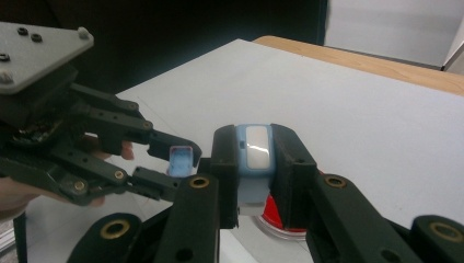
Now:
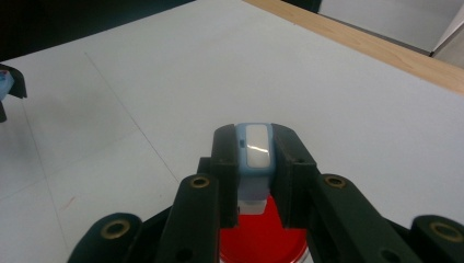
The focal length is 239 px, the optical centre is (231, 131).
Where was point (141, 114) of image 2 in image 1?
[190, 135]
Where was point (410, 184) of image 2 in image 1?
[415, 163]
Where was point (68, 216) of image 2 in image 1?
[148, 210]
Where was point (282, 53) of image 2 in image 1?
[296, 79]
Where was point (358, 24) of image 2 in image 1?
[363, 51]
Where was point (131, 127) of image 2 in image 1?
hidden
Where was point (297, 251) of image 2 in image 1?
hidden
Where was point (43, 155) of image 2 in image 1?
hidden
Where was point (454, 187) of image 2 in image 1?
[453, 162]
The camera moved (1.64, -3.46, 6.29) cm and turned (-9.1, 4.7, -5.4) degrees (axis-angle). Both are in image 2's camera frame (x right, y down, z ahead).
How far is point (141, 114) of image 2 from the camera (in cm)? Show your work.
Match in image 1: (190, 135)
Lens distortion: small
Without the rotation = (190, 135) rotated by (9.1, -4.7, 5.4) degrees = (170, 92)
Shift in x = 170 - 141 = 29 px
Pixels from centre = 170 - 231 = -61 px
Depth = (focal length * move right - pixels from centre * move ahead) / shift = (239 * 1.64 - (-61) * 6.29) / 29 = (391.96 - (-383.69)) / 29 = 775.65 / 29 = 26.7 cm
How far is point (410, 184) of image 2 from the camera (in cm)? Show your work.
Match in image 1: (415, 163)
Lens distortion: small
Without the rotation = (415, 163) rotated by (9.1, -4.7, 5.4) degrees = (382, 139)
Shift in y = 139 - 184 = -45 px
Pixels from centre = 139 - 131 = 8 px
Depth = (focal length * move down - pixels from centre * move ahead) / shift = (239 * (-3.46) - 8 * 6.29) / (-45) = (-826.94 - 50.32) / (-45) = -877.26 / (-45) = 19.5 cm
